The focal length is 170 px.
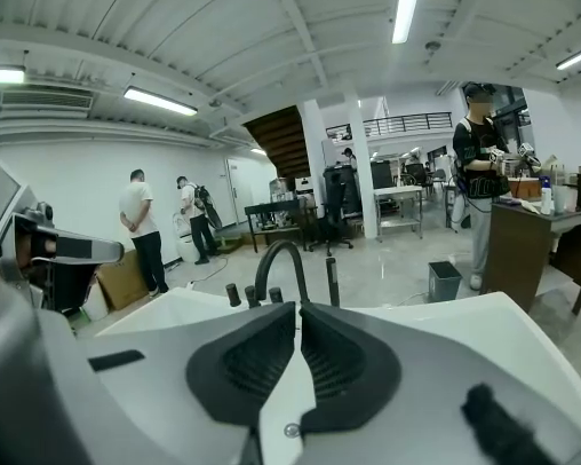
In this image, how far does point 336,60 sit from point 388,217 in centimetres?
280.4

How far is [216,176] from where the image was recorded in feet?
15.053

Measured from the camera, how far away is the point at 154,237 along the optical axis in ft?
6.147

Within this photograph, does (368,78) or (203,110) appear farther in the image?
(203,110)

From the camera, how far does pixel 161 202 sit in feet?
10.314

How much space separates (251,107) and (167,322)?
3.727m

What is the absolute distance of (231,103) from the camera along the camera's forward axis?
8.623ft

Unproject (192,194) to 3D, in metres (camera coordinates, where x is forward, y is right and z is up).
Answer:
(2.838, -1.761, 0.663)

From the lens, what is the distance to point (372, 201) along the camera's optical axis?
2.657 meters

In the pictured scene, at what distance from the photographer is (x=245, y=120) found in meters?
3.182

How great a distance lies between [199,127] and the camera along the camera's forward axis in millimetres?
3458

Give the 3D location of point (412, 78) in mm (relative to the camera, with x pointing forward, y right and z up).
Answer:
(1877, 2059, 2586)

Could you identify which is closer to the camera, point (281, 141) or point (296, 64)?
point (296, 64)

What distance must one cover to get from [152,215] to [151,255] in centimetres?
49.8

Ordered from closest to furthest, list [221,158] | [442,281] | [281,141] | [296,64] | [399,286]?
1. [442,281]
2. [399,286]
3. [296,64]
4. [281,141]
5. [221,158]

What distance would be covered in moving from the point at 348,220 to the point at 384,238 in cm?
73.4

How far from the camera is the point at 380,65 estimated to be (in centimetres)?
191.4

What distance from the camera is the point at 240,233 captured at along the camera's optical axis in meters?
4.161

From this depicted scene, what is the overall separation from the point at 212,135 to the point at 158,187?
1.628 metres

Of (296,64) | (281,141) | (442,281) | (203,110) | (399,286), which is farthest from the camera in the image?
(281,141)

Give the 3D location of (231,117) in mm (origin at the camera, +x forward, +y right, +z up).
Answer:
(3278, -1342, 2530)

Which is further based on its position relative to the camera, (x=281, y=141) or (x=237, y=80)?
(x=281, y=141)

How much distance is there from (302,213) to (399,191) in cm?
172.2
